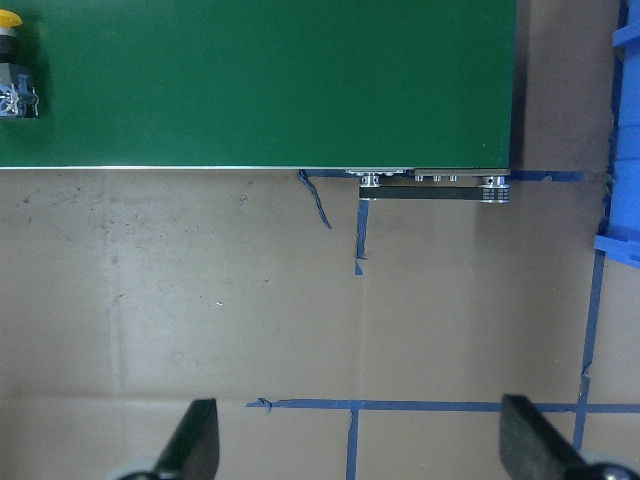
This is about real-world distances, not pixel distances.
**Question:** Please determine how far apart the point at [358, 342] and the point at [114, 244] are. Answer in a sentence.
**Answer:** The distance separating the point at [358, 342] and the point at [114, 244] is roughly 26.3 centimetres.

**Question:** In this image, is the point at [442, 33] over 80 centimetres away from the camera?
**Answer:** No.

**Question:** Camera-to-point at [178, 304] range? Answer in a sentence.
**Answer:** The distance between the lens and the point at [178, 304] is 46.9 centimetres.

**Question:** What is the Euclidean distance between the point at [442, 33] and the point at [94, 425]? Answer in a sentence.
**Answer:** The direct distance between the point at [442, 33] and the point at [94, 425] works out to 50.4 centimetres.

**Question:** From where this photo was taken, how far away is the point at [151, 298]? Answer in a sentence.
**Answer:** The depth of the point at [151, 298] is 46.8 centimetres.

